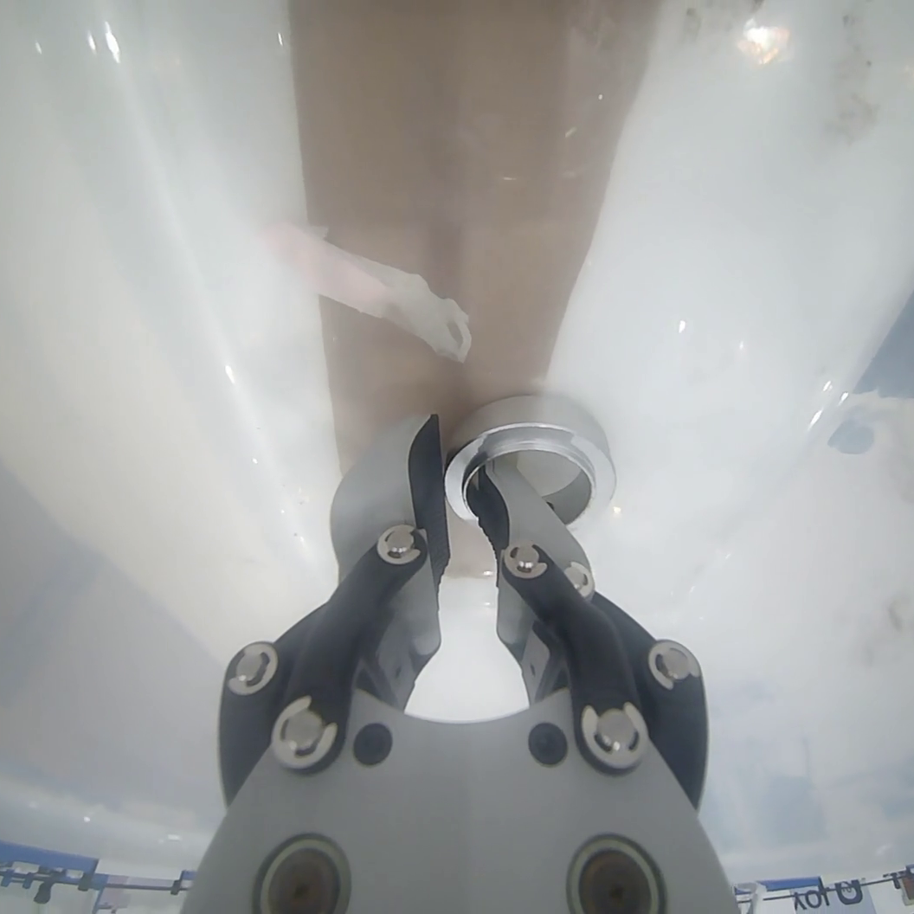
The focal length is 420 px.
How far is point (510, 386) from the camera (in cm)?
11.8
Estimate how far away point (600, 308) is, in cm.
10.2
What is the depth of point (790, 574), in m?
0.166
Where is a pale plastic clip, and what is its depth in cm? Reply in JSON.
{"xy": [390, 294], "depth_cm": 10.2}
